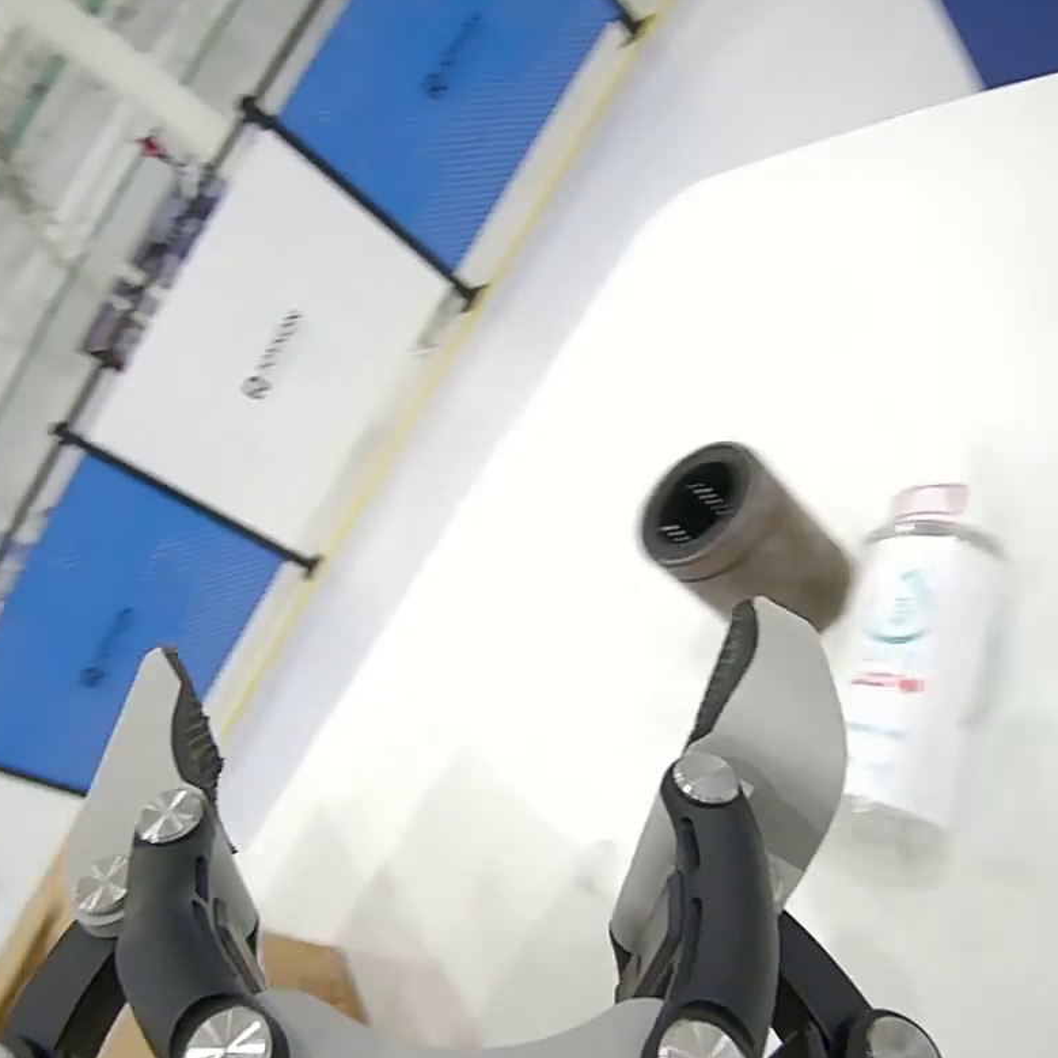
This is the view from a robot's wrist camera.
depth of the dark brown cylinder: 0.218 meters
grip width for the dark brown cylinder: 0.048 meters
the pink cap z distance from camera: 0.197 meters
